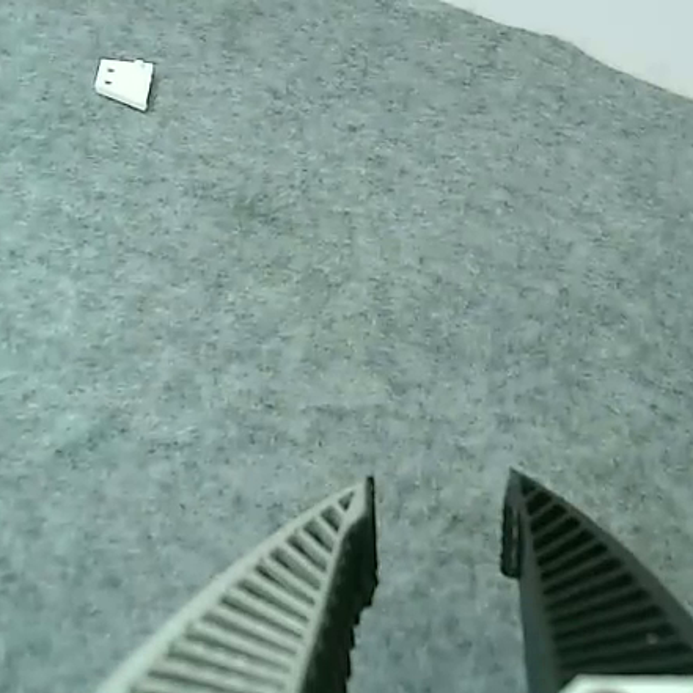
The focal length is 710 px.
The small white scrap measures 1.7 centimeters across.
